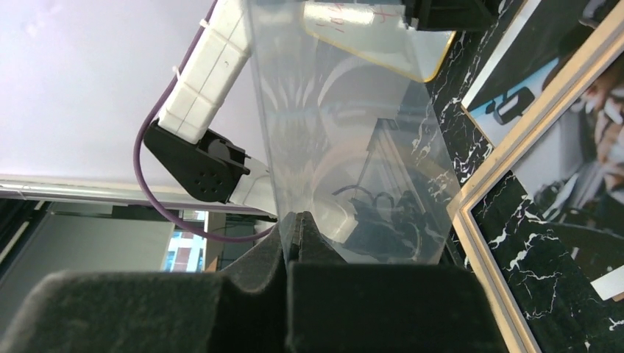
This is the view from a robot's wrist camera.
Input: i need the depth for the spot at (50, 259)
Answer in cm. Round it. Tell me briefly.
Output: Looks like 250 centimetres.
Input: Distance of the spot at (213, 59) from the lens? Answer in cm. Round it. Answer in a sentence.
Output: That's 35 centimetres.
Input: Which is nearer to us in this shot, the spot at (110, 254) or the spot at (130, 69)? Tell me briefly.
Output: Should be the spot at (130, 69).
Input: Tell me how far into the scene the spot at (18, 181) sits, measured from the camera. Answer in cm. Round it. Tell me briefly.
Output: Around 77 centimetres.
Input: Is the spot at (189, 122) out past 20 centimetres from the camera?
Output: yes
Input: What is the distance between the camera and the spot at (270, 310)? Answer in cm. Round it. Tell me briefly.
Output: Roughly 5 centimetres from the viewpoint.
Input: The spot at (189, 122) from the spot at (50, 259), distance? Answer in cm. Round it. Tell me briefly.
Output: About 296 centimetres, straight-line.
Input: Determine the distance from the spot at (130, 69) to the spot at (270, 310). Answer in cm. Round it. Answer in a sentence.
Output: I'd say 72 centimetres.
